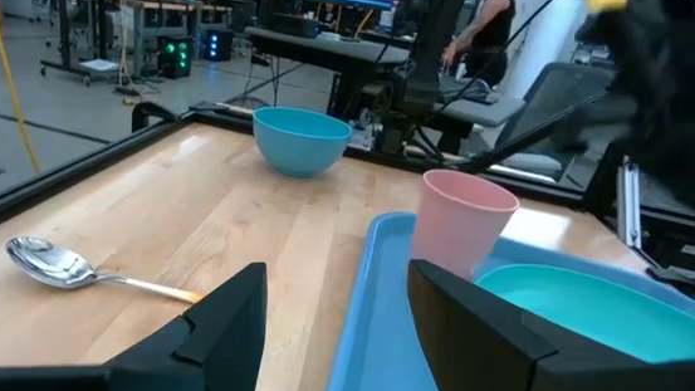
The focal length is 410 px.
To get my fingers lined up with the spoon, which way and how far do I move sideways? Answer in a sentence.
The left-right offset of the spoon with respect to the end effector is 0.205 meters to the left.
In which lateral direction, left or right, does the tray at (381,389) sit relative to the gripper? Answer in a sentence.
Relative to my fingers, the tray is on my right.
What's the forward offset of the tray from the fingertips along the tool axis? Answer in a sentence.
The forward offset of the tray from the gripper's fingertips along the gripper's pointing direction is 0.127 meters.
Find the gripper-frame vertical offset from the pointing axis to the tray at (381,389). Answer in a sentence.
The up/down offset of the tray at (381,389) from the tool axis, in the gripper's own frame, is 0.165 meters down.
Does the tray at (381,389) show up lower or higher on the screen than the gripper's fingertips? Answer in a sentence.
In the image, the tray at (381,389) appears lower than the gripper's fingertips.
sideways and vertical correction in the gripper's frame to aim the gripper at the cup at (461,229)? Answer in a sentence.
In the gripper's own frame, pointing the fingers straight at the cup at (461,229) calls for a shift of 0.136 meters to the right and 0.090 meters down.
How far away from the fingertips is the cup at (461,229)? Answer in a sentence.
From the end effector fingertips to the cup at (461,229) it is 0.286 meters.
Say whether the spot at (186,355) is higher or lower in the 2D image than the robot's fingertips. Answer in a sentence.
In the 2D image, the spot at (186,355) appears lower than the robot's fingertips.
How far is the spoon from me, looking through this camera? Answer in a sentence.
Looking through the camera, the spoon is about 0.316 meters away.
